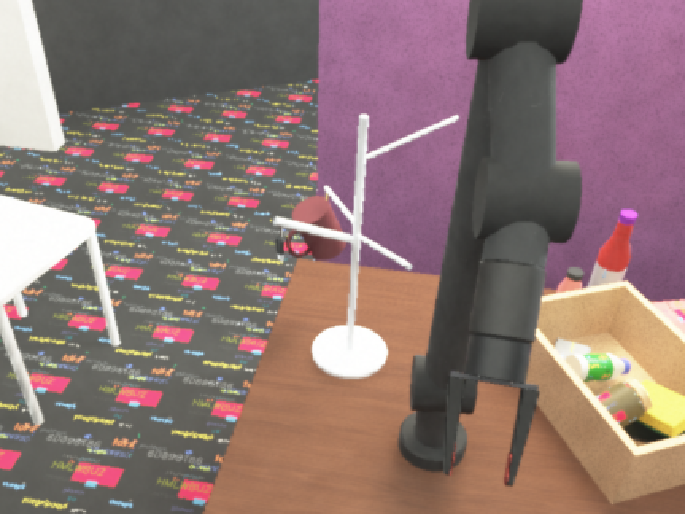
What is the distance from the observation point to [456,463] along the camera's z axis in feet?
3.645

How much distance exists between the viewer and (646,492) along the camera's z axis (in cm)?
108.1

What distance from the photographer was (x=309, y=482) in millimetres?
1076

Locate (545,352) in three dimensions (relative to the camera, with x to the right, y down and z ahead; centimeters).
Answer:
(35.3, 16.9, 119.7)

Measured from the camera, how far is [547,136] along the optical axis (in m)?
0.710

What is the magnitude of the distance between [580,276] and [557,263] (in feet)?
1.687

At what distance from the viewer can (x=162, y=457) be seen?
186.6 cm

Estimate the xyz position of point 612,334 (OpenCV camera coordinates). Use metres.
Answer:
(0.549, 0.162, 1.408)

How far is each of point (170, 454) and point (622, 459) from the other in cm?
126.7

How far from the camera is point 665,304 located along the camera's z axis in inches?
57.30

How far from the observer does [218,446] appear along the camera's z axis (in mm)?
1908

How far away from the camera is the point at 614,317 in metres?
1.397

